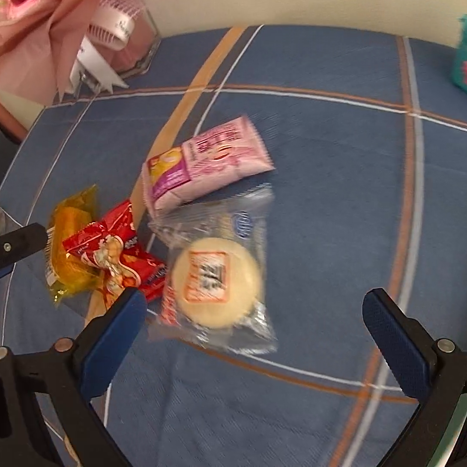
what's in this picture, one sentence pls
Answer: A robot gripper is held over a few small wrapped packets lying on a blue striped cloth.
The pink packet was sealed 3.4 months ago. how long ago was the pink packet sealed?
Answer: It was sealed 3.4 months ago.
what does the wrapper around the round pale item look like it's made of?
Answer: Clear plastic film
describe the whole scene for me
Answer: Four small packaged items sit together on a blue cloth with white and brown stripes: a pink one, a red one, a yellow-orange one and a clear one holding a round pale item. Dark gripper fingers with blue pads come in from the lower left and right. Some pink material is in the top left corner.
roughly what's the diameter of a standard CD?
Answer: About 12 cm
how big is the pink sachet at (x=204, y=164) lengthwise
Answer in centimetres.
Answer: 10.3 centimetres
